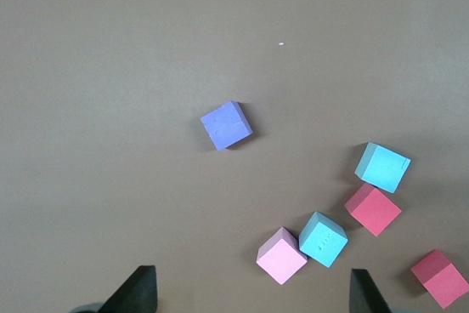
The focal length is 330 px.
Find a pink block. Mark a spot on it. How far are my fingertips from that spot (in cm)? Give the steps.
Where the fingertips would meet: pixel (253, 285), depth ~ 16.4 cm
Pink block: pixel (281, 254), depth ~ 55.6 cm
Ahead = object depth - fingertip depth = 55.6 - 16.4 = 39.2 cm
Right of the fingertips ~ 2.2 cm
Down from the fingertips ~ 9.6 cm
Straight-line distance = sqrt(ahead**2 + right**2 + down**2) = sqrt(39.2**2 + 2.2**2 + 9.6**2) = 40.4 cm
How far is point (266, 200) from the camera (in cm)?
60.6
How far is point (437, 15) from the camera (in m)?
0.551
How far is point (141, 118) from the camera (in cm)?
59.3
